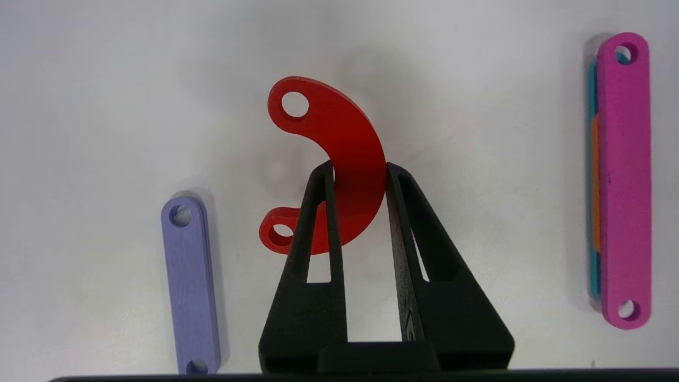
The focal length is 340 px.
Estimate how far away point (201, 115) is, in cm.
16.1
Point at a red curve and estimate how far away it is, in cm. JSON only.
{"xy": [339, 158], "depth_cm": 12.3}
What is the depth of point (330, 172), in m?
0.12
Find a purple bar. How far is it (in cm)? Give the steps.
Pixel: (190, 284)
Opposite edges: (181, 195), (198, 361)
Size in pixels = √((198 − 181)² + (361 − 195)²) = 167 px
Physical size ≈ 7.8 cm
Distance = focal length × physical size ÷ size in pixels = 340 × 7.8 ÷ 167 = 15.9 cm
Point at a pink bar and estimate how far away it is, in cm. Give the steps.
Pixel: (623, 181)
Opposite edges: (622, 33), (627, 329)
Size in pixels = √((627 − 622)² + (329 − 33)²) = 296 px
Physical size ≈ 13.0 cm
Distance = focal length × physical size ÷ size in pixels = 340 × 13.0 ÷ 296 = 14.9 cm
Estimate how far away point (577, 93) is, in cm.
15.9
